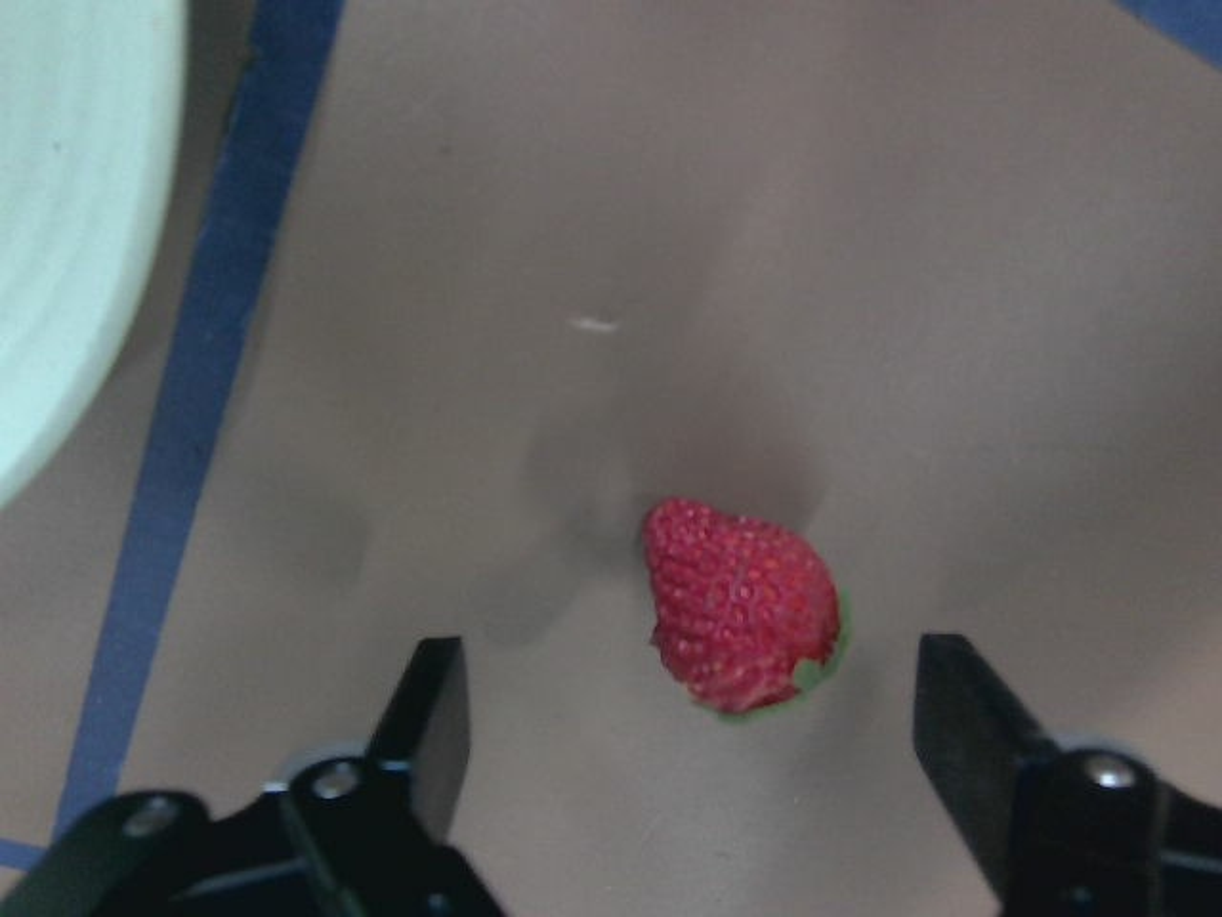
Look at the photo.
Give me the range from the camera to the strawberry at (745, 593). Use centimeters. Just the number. 13.8
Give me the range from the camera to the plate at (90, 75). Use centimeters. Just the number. 9.9
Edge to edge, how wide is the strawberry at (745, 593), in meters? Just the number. 0.028
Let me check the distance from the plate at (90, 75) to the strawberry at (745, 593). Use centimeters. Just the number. 10.8
